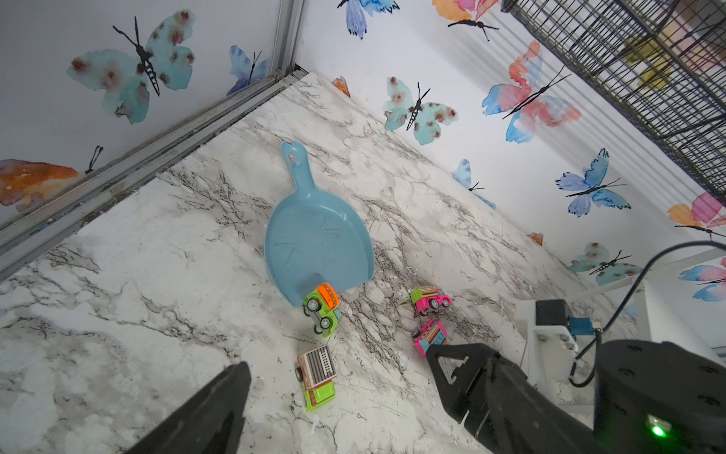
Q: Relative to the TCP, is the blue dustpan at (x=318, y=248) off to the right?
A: No.
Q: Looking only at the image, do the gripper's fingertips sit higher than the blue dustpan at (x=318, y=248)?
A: No.
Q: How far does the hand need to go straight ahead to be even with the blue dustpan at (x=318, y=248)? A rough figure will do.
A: 0.23 m.
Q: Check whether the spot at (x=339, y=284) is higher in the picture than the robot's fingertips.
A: Yes.
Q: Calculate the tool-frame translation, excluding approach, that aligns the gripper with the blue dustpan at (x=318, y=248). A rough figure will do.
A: Left: 0.06 m and down: 0.08 m.
